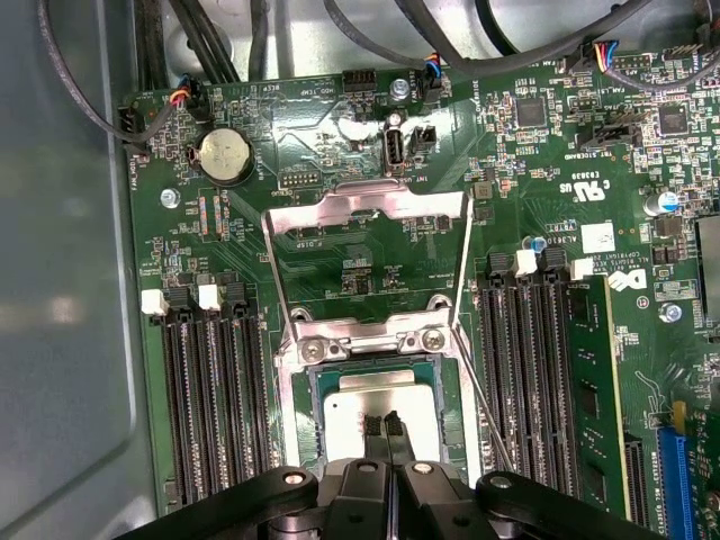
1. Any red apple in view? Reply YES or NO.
NO
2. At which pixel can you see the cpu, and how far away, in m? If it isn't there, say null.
(374,395), 0.167 m
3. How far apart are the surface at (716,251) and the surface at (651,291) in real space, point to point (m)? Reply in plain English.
Just about 0.027 m.
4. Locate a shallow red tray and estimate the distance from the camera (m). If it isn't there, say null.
null
